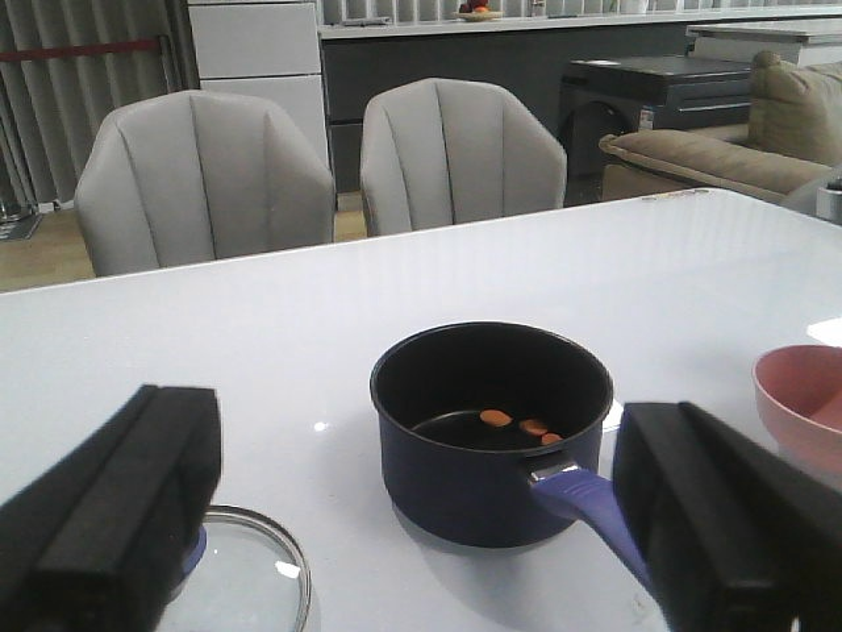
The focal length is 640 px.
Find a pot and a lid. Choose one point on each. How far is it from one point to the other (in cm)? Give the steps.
Pot: at (478, 483), depth ~ 39.4 cm
Lid: at (250, 582), depth ~ 40.7 cm
Gap in the image plane ~ 15.6 cm
Depth gap = 40.7 - 39.4 = 1.3 cm
Distance = sqrt(gap in the image plane**2 + depth gap**2) = sqrt(15.6**2 + 1.3**2) = 15.7 cm
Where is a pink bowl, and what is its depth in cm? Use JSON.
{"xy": [796, 378], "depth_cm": 53.8}
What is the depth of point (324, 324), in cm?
72.3
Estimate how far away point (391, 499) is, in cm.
46.9
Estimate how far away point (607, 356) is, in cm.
64.3
